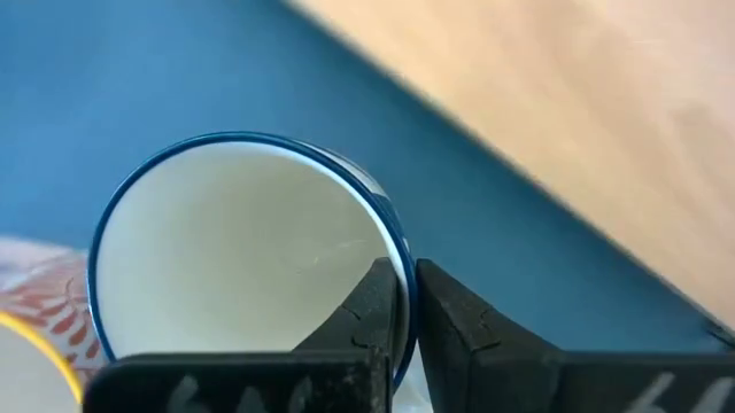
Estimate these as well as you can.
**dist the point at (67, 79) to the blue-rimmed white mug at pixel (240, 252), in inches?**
6.8 in.

